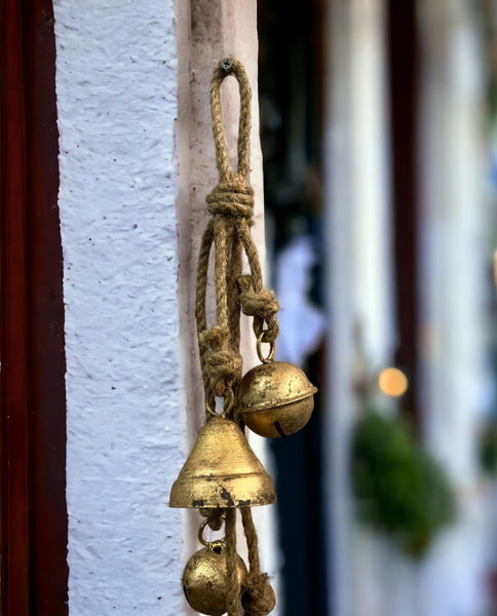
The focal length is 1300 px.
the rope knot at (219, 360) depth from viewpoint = 95.4 cm
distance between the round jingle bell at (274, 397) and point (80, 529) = 22.0 cm
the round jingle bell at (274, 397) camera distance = 95.7 cm
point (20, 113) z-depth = 109.0 cm
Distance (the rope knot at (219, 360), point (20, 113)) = 29.7 cm
